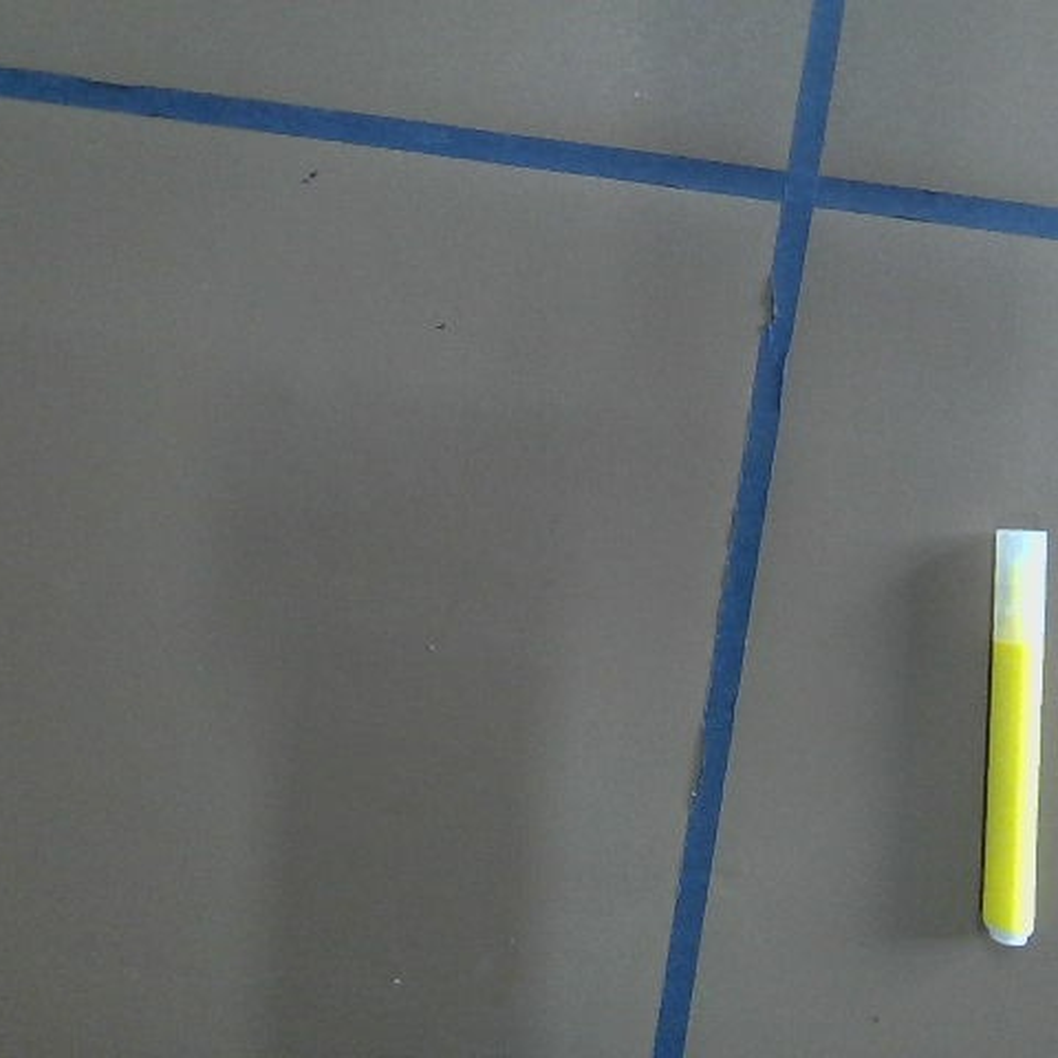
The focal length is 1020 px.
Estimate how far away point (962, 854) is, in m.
0.338
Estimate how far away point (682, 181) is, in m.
0.333
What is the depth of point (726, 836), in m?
0.340
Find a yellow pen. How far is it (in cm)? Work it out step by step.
Pixel: (1019, 585)
Edges: (1007, 944), (1021, 530)
Size in pixels = sqrt((1021 - 1007)^2 + (944 - 530)^2) = 414 px
True size ≈ 13.5 cm
Distance from the camera = focal length * true size / size in pixels = 1020 * 13.5 / 414 = 33.3 cm
